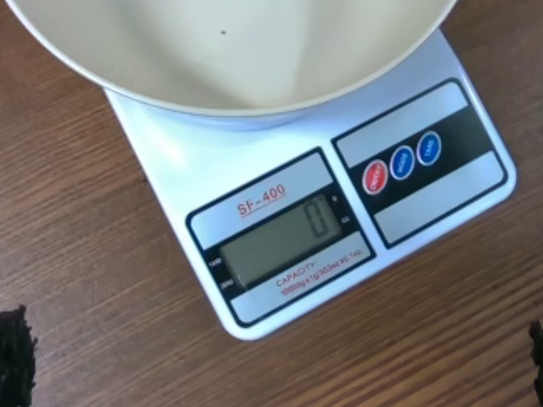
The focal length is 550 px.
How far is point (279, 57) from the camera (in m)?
0.233
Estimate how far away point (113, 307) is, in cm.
24.8
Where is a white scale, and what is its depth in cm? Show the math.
Position in the image: (305, 200)
Edges: (171, 222), (465, 75)
Size in the image = sqrt((465 - 171)**2 + (222 - 75)**2) = 329 px
Actual size ~ 15.0 cm
Distance from the camera = focal length * actual size / size in the image = 550 * 15.0 / 329 = 25.1 cm
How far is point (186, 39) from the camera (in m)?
0.232
